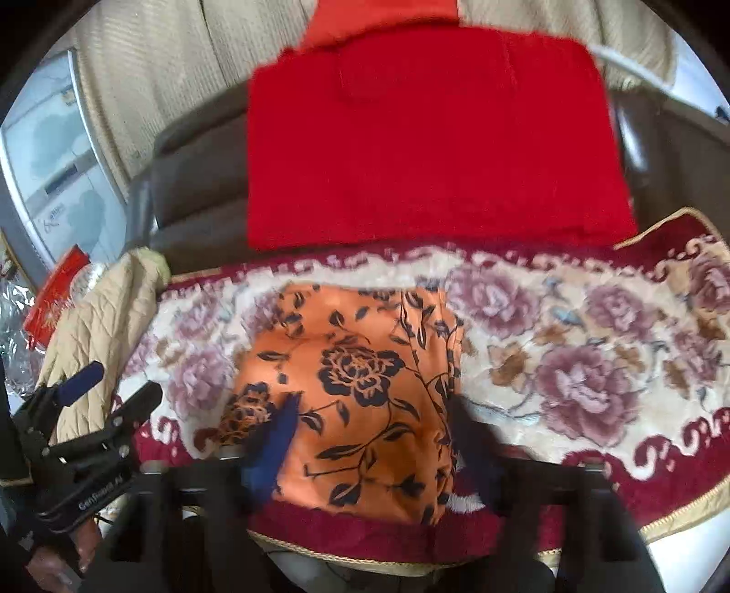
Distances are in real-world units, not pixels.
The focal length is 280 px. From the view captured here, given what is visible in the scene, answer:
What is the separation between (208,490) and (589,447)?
0.305 meters

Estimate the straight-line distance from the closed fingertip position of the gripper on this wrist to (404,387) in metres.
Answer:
0.103

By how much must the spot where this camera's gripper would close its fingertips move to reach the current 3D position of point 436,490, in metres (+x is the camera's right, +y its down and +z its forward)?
(0.043, 0.076, 0.031)

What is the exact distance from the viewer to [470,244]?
450 millimetres

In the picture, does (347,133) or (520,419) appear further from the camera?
(347,133)

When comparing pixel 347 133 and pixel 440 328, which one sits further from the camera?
pixel 347 133

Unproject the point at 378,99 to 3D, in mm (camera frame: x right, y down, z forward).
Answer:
(18, -454, 443)

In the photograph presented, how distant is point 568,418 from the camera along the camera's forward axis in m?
0.221

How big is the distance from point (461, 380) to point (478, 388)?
20 mm

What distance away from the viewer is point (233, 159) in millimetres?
545

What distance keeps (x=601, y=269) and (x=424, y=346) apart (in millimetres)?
372

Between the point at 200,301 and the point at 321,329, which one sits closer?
the point at 321,329

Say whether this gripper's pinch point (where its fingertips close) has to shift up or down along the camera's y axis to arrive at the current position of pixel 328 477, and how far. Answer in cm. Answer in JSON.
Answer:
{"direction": "down", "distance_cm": 7.7}

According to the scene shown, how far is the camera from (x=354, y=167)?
0.498m

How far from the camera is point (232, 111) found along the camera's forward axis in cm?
51.2

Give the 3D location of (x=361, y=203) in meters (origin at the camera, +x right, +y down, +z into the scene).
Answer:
(-0.017, -0.230, 0.515)

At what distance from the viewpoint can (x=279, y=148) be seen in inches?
19.91

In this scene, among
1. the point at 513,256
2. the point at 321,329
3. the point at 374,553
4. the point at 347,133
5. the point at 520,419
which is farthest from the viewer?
the point at 347,133

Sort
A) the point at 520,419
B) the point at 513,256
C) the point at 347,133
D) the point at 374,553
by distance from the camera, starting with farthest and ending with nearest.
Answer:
1. the point at 347,133
2. the point at 513,256
3. the point at 520,419
4. the point at 374,553

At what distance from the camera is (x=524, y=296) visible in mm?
346

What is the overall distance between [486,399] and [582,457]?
12.4 centimetres

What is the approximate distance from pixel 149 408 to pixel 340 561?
22.3cm

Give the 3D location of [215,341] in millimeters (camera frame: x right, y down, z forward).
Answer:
(-242, 32, 392)

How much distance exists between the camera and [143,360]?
1.400 feet

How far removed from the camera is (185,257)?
62.1cm

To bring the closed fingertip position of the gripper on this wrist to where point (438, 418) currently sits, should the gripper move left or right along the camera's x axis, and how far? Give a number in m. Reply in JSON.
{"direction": "right", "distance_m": 0.051}

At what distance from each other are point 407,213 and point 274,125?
1.211ft
